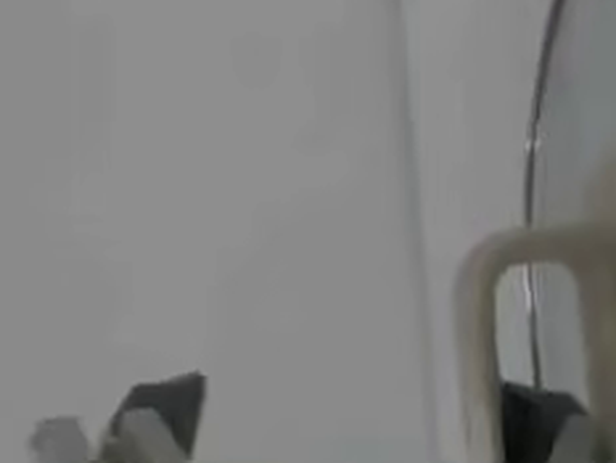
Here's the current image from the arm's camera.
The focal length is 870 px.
I'd like the distance from the camera to the spot at pixel [585, 175]. Tell me briefly.
Answer:
27.5 centimetres from the camera.
For this image, determine the depth of the spot at pixel [289, 117]. Tell me briefly.
Answer:
Roughly 55.8 centimetres from the viewpoint.
How far into the scene is the spot at pixel [112, 125], counting from the camera? Tell me briefly.
Answer:
Maybe 55.0 centimetres.
Checking: how far is the spot at pixel [294, 194] from my camera right now? Tell me briefly.
Answer:
About 56.0 centimetres.
